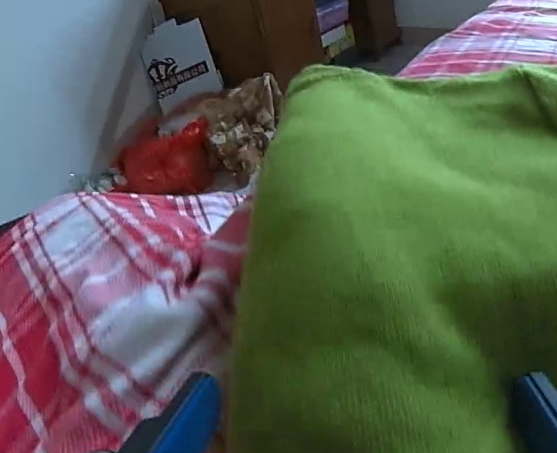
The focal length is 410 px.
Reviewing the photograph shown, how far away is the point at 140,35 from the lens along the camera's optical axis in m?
1.51

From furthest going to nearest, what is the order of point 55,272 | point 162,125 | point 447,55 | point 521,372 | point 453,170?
point 162,125 → point 447,55 → point 55,272 → point 453,170 → point 521,372

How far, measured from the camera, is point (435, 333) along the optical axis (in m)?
0.09

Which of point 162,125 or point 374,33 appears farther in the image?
point 374,33

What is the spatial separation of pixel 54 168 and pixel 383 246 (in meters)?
1.57

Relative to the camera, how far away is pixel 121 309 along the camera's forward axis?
176 millimetres

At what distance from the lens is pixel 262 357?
0.11m

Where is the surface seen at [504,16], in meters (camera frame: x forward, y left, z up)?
(0.468, -0.309, 0.321)

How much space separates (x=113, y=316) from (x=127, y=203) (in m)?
0.14

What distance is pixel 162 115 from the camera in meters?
1.62

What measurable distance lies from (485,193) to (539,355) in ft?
0.20

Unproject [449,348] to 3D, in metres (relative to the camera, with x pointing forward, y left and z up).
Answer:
(0.089, -0.041, -0.030)

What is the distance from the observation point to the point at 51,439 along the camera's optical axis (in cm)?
13.6

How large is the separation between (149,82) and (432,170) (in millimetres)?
1711

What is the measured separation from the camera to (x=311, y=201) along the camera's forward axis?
5.25 inches

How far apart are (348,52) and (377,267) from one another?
1998 mm

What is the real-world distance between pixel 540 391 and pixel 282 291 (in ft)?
0.25

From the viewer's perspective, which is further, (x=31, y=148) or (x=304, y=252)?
(x=31, y=148)

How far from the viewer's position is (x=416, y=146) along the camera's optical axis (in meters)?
0.17

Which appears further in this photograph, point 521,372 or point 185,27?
point 185,27

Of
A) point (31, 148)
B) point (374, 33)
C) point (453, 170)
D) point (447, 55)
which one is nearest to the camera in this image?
point (453, 170)

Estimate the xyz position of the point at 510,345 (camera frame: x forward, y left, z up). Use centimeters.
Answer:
(8.9, -6.0, -3.0)

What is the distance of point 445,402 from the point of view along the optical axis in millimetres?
80
